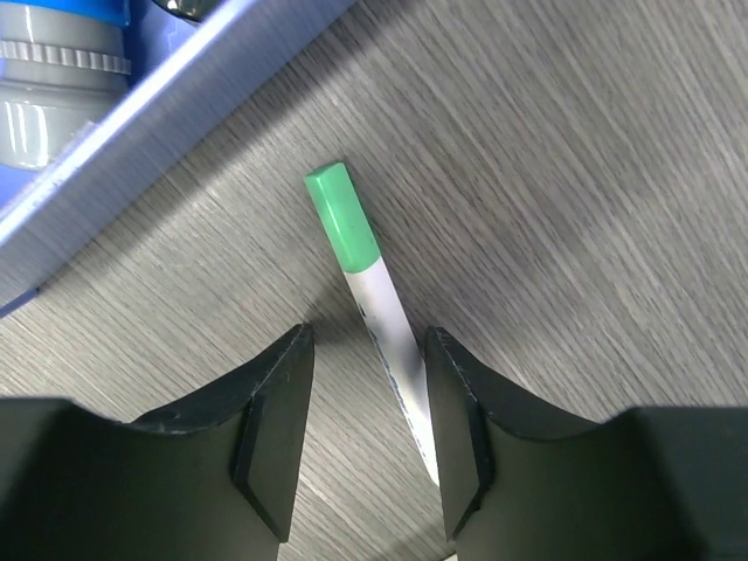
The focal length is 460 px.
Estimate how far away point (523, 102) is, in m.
0.125
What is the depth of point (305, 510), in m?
0.182
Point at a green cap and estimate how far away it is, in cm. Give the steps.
Location: (329, 184)
Opposite edges: (322, 167), (364, 269)
Size in the image = √((364 − 322)² + (269 − 167)²) = 110 px
Physical size ≈ 3.1 cm
Distance from the camera = focal length × physical size / size in the image = 460 × 3.1 / 110 = 13.0 cm
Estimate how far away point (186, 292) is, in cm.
14.8
